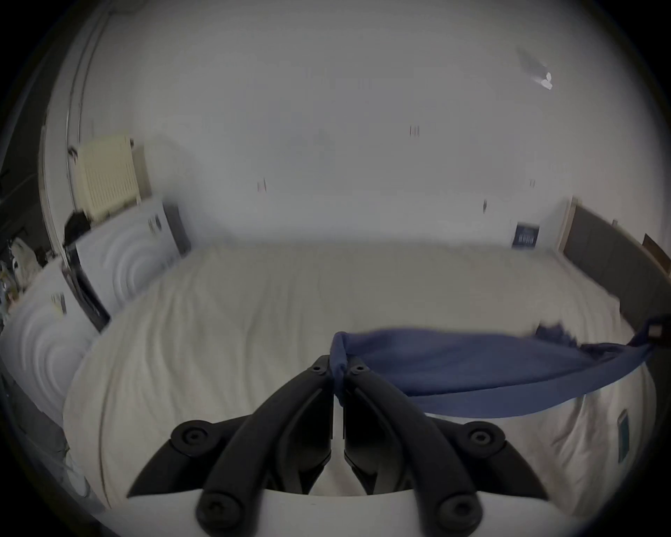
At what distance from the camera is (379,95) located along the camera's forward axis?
53.8cm

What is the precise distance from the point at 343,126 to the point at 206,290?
74.7 centimetres

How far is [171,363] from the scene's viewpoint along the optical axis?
0.31 metres

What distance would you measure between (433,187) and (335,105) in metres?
0.50

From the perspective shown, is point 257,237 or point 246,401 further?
point 257,237

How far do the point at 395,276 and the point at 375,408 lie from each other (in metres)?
0.52

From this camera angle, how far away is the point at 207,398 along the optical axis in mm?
263

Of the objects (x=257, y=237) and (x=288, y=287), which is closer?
(x=288, y=287)

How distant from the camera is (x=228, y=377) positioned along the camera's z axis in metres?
0.30

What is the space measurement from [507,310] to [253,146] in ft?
3.51

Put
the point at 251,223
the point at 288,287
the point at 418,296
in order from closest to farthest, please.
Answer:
1. the point at 418,296
2. the point at 288,287
3. the point at 251,223

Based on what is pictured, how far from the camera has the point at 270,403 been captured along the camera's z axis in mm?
62

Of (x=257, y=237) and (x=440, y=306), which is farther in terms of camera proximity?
(x=257, y=237)

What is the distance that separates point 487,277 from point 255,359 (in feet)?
2.23

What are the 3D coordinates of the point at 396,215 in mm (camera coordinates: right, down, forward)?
(249, -223, 778)

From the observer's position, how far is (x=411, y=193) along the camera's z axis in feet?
2.37

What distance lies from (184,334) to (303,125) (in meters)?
0.81

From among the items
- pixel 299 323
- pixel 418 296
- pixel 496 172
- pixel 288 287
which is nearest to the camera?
pixel 299 323

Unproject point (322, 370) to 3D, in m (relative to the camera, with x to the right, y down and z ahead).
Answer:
(-0.007, 0.050, 0.090)

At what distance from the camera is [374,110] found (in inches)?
22.65

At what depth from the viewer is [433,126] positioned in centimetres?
56.5

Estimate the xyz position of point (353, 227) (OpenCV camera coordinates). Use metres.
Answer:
(0.073, -0.178, 0.837)

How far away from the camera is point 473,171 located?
61.9 centimetres
